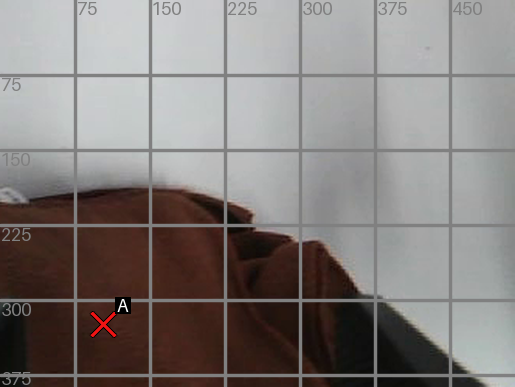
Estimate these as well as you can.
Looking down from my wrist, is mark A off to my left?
yes
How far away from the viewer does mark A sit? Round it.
27 centimeters
